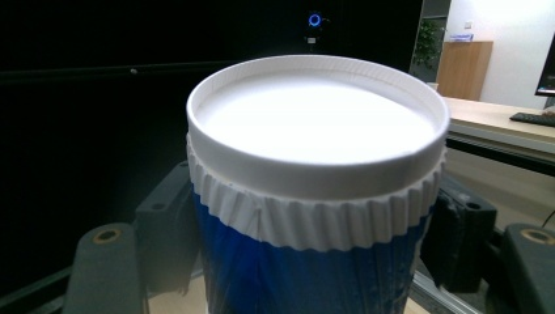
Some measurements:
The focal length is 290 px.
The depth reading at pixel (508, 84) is 3.50 m.
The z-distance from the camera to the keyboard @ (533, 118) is 1.29 m.
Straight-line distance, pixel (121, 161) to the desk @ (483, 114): 1.74 m.
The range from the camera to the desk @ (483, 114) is 1.44 m.
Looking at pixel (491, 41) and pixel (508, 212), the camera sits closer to pixel (508, 212).
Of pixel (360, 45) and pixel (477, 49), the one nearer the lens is pixel (360, 45).
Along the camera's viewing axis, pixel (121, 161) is 1.17 m out.
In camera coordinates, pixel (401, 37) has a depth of 1.25 m.
